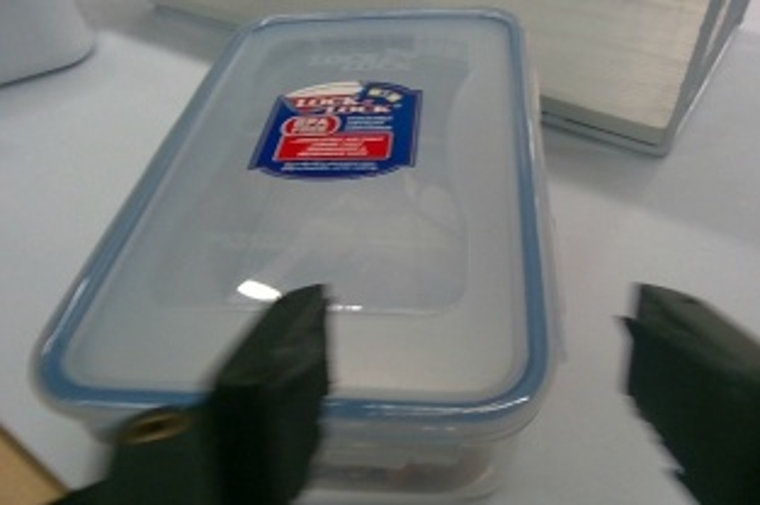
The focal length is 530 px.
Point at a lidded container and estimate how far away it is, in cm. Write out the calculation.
Location: (336, 205)
Edge pixels: (93, 253), (549, 253)
Apparent size = 549 - 93 = 456 px
Actual size: about 12.6 cm
Depth = focal length * actual size / apparent size = 530 * 12.6 / 456 = 14.6 cm
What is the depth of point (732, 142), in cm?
26.9
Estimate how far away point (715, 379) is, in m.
0.072
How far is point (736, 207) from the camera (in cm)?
24.0
